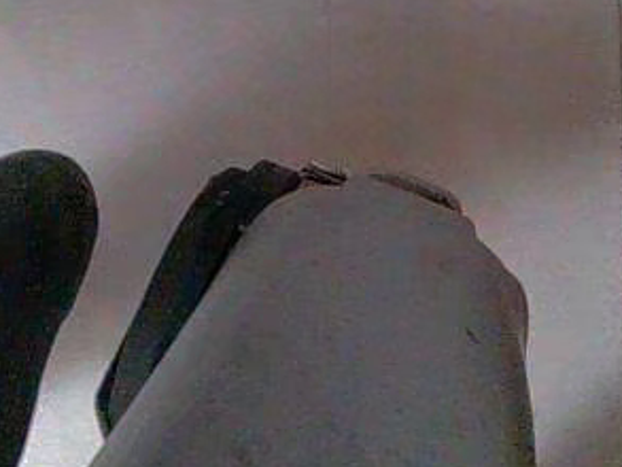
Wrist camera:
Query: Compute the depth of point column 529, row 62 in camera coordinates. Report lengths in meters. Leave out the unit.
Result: 0.566
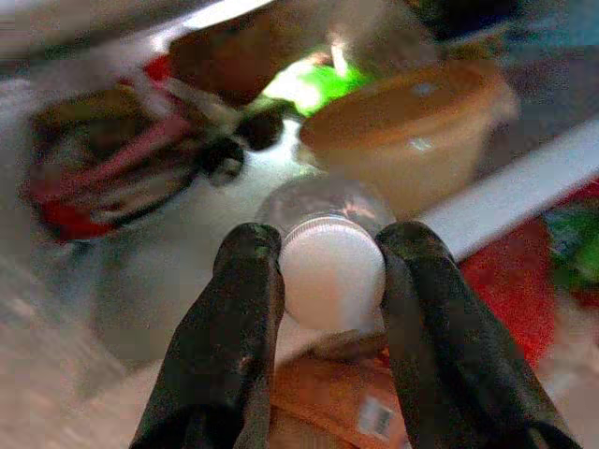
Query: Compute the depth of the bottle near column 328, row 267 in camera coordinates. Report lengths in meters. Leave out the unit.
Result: 0.088
